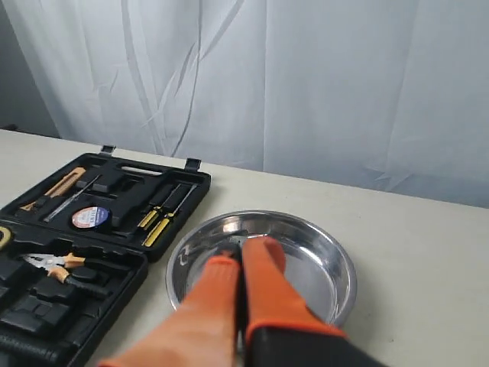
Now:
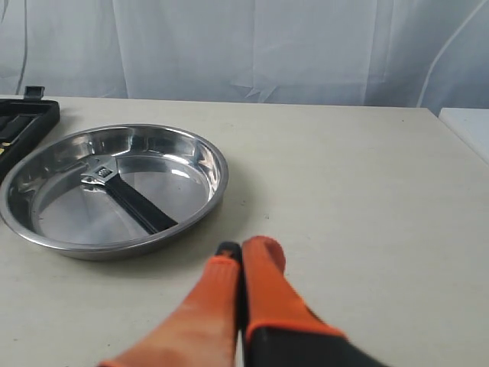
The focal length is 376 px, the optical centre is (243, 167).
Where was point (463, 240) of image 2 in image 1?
out of view
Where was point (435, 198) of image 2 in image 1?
out of view
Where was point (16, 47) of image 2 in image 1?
[181, 115]
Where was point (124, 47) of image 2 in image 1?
[268, 124]
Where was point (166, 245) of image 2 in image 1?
hidden
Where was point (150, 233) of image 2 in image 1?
hidden
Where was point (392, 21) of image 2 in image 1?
out of view
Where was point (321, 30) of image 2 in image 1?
[468, 128]
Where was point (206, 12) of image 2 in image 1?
[348, 102]
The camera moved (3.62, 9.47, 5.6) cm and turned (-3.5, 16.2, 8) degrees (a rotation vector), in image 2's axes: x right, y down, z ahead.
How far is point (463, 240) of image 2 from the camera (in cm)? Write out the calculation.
In image 1: out of view, so can't triangulate
Depth by eye ≈ 40.2 cm
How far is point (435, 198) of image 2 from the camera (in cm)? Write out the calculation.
In image 1: out of view, so can't triangulate
Depth by eye ≈ 46.2 cm
